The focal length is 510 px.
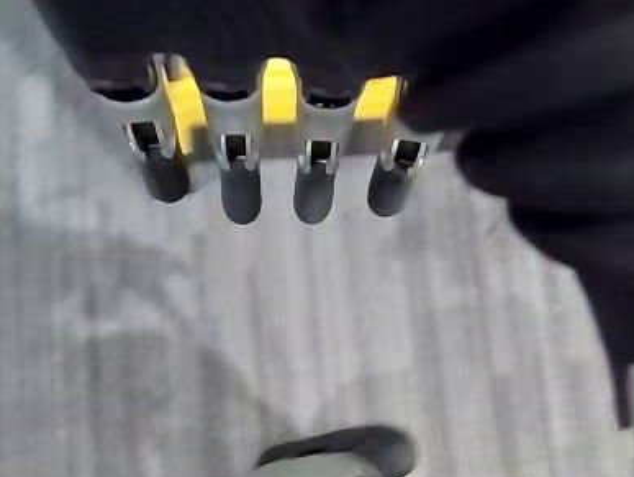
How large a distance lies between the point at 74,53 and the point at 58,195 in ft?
1.818

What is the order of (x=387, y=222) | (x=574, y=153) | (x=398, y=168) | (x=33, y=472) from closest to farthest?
(x=574, y=153) < (x=398, y=168) < (x=33, y=472) < (x=387, y=222)

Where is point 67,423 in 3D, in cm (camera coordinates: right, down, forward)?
(-27.1, 20.0, 51.2)

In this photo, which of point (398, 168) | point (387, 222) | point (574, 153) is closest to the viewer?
point (574, 153)

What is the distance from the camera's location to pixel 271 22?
0.076 meters

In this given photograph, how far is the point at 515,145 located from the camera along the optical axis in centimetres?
7.7

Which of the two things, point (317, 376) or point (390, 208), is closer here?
point (390, 208)

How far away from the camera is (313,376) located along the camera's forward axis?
57.2cm

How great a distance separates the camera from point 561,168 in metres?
0.068

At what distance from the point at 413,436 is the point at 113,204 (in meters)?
0.441

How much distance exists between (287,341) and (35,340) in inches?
11.11

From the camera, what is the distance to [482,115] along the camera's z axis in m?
0.072

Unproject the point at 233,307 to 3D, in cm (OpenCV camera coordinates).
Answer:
(-9.6, 8.0, 57.9)

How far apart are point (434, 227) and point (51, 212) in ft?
1.497

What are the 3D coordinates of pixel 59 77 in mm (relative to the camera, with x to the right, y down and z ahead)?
(-305, -188, 616)

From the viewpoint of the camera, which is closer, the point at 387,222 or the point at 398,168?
the point at 398,168

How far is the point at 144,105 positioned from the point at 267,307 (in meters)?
0.478

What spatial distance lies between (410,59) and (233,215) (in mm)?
132

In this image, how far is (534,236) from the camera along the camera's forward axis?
0.095 meters

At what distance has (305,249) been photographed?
613mm

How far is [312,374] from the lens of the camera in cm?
57.2

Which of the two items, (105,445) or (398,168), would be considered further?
(105,445)

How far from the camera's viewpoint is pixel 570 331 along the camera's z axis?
2.137 ft
